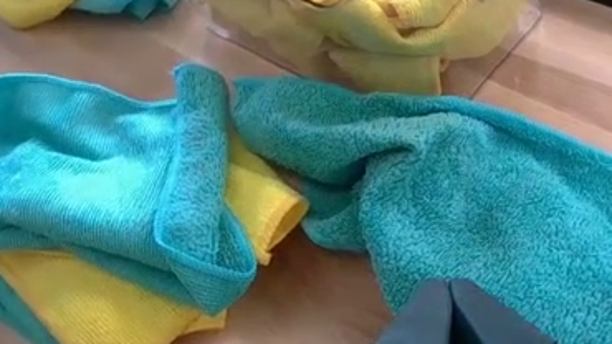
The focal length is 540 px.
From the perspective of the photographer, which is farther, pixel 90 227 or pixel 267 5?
pixel 267 5

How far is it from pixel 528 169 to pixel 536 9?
152 millimetres

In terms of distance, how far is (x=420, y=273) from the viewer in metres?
0.23

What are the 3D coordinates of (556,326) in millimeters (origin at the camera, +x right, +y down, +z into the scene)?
(102, 63, 203)

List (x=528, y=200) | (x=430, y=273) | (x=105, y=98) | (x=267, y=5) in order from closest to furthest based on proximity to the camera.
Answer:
(x=430, y=273)
(x=528, y=200)
(x=267, y=5)
(x=105, y=98)

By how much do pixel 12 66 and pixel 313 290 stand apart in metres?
0.34

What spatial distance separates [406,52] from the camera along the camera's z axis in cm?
27.7

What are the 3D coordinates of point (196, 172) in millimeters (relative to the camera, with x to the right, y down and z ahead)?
(-55, 1, 292)

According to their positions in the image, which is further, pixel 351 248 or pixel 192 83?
pixel 192 83

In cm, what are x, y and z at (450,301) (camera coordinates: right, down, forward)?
(2.5, 2.2, 8.9)

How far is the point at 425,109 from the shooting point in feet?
0.93

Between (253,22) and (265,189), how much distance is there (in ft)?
0.43

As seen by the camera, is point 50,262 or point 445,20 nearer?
point 445,20

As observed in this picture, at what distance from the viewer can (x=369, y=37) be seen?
272 millimetres

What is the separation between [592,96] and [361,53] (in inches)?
5.57

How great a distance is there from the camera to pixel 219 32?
1.414 feet

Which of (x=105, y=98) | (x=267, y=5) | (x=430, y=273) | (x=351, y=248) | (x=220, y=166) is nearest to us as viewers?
(x=430, y=273)

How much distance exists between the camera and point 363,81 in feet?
1.04

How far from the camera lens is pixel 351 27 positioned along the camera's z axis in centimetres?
27.3

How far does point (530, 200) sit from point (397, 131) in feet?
0.24

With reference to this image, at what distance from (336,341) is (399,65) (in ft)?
0.49

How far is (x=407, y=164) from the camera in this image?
0.24 m

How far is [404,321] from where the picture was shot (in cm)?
8.1
